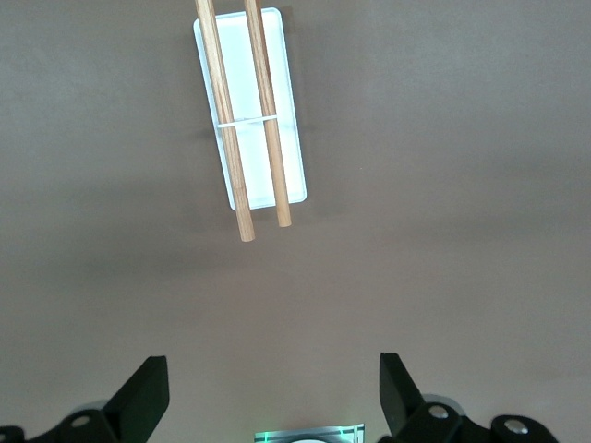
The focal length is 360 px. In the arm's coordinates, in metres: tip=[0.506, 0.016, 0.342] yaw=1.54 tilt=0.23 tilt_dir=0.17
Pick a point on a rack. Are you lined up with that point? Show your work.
Rack: pixel (237, 83)
Where the gripper would land: (278, 212)
Gap right in the image ≈ -0.047 m
Gap up in the image ≈ 0.143 m
Image right, in the arm's axes = (cos(yaw), sin(yaw)) = (cos(1.54), sin(1.54)) = (0.031, 1.000)
Image up, in the arm's axes = (-sin(yaw), cos(yaw)) = (-1.000, 0.031)
Move = gap right · image right + gap up · image up = -0.047 · (0.031, 1.000) + 0.143 · (-1.000, 0.031) = (-0.144, -0.043) m
Goal = tip + move = (0.506, 0.016) + (-0.144, -0.043) = (0.362, -0.027) m
Distance to move = √((-0.144)² + (-0.043)²) = 0.150 m
Lined up (within 0.02 m)? 0.150 ≥ 0.02, so no
